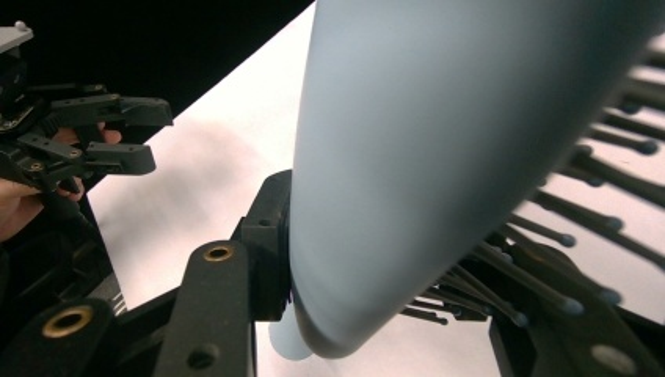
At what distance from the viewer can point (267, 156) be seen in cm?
34.7

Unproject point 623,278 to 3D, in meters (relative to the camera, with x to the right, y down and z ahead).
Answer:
(0.152, 0.047, 0.176)

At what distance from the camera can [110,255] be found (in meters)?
0.35

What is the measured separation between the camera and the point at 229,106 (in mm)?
435

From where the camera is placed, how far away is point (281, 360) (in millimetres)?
219

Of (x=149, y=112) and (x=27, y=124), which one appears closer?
(x=27, y=124)

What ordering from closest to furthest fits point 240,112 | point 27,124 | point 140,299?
1. point 27,124
2. point 140,299
3. point 240,112

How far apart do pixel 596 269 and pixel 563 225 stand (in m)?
0.03

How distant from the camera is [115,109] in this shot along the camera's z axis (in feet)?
0.95

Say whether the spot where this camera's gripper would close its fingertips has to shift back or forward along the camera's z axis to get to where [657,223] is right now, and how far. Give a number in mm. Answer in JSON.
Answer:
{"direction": "forward", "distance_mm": 73}

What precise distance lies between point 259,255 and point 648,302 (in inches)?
7.79

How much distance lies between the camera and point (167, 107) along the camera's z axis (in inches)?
11.58

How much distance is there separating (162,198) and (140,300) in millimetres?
117

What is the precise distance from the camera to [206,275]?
66mm

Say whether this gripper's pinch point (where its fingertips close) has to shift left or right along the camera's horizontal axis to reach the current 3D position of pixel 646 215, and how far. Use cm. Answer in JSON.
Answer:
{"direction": "right", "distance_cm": 16.7}

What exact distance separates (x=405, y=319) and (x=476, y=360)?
4.3 centimetres

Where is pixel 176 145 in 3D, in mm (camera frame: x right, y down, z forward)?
(-196, -54, 428)

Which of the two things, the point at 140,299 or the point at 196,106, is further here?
the point at 196,106

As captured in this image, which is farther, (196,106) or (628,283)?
(196,106)

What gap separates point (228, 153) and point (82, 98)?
0.14 meters

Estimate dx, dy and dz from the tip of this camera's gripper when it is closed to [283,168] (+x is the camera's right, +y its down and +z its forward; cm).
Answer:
(-5.6, -2.5, 21.6)

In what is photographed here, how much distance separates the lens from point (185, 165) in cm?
39.2

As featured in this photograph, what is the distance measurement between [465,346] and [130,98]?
0.32 m

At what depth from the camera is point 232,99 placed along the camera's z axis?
0.44 m

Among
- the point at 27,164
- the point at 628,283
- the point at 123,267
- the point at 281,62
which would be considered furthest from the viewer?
the point at 281,62

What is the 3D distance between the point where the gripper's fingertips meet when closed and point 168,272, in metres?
0.26

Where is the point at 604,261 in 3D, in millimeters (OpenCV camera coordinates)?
(149, 40, 184)
